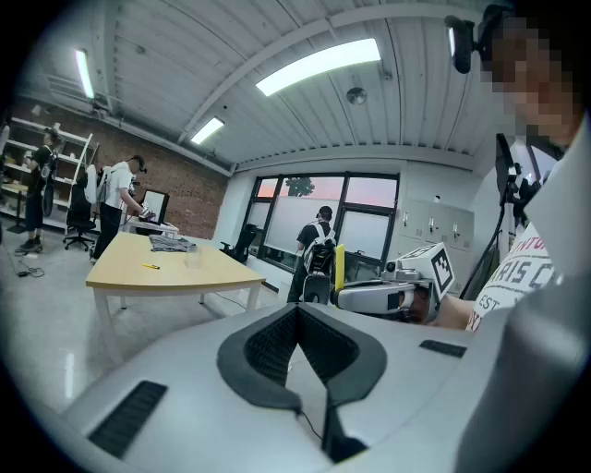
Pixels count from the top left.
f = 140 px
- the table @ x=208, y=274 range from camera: 77.0 cm.
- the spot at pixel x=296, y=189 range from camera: 324.7 cm.
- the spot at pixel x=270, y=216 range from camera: 350.2 cm.
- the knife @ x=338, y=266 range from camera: 17.8 cm.
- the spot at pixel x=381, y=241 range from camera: 213.8 cm.
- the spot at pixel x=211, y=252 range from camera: 128.9 cm.
